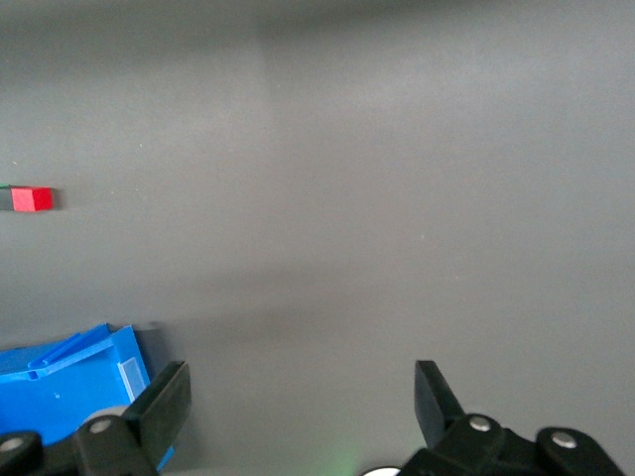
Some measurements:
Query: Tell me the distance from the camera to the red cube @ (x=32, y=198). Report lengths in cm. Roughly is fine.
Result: roughly 60 centimeters
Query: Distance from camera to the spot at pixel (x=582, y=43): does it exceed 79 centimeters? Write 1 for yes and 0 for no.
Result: 0
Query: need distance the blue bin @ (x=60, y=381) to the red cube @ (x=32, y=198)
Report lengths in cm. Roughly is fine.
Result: roughly 35 centimeters
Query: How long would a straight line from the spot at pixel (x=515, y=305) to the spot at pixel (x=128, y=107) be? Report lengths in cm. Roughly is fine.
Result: roughly 68 centimeters
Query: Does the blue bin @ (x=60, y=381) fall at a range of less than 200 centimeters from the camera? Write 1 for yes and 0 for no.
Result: 1
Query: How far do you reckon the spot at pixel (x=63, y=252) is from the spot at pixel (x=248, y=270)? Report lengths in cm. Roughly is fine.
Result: roughly 32 centimeters
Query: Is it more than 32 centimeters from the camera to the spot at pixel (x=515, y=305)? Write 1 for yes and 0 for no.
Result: 1
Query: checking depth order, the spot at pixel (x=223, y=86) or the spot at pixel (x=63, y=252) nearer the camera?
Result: the spot at pixel (x=223, y=86)
